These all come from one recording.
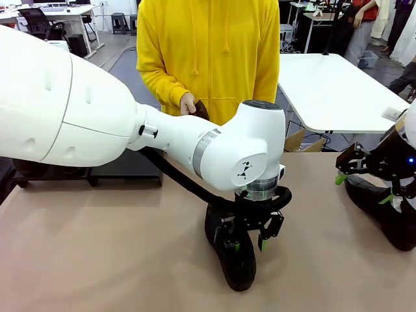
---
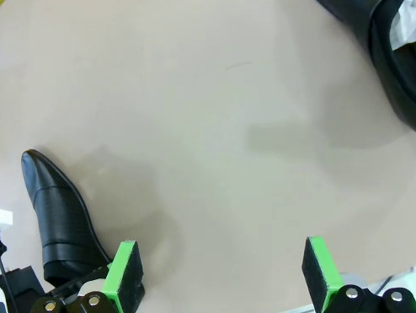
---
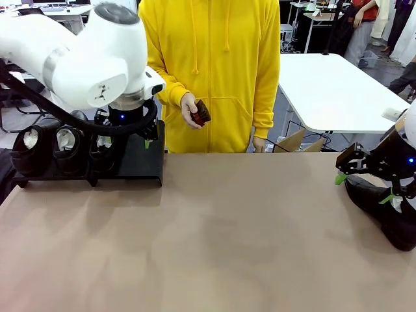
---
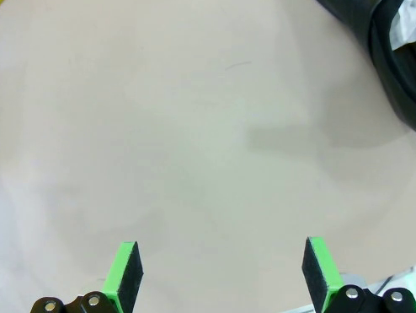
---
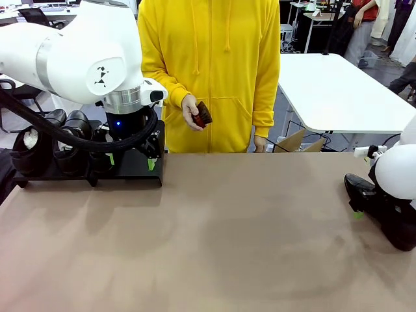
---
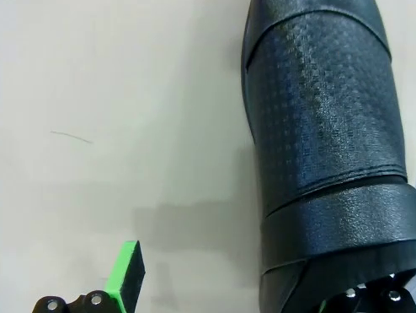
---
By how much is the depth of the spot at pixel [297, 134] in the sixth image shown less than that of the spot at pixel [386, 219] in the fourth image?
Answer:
181 mm
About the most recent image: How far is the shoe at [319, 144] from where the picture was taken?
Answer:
~112 mm
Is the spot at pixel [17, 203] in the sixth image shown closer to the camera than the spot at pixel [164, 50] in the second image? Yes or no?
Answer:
yes
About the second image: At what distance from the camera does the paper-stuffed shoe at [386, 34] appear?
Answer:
~186 mm
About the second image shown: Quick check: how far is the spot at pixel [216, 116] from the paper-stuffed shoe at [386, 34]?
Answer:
~191 mm
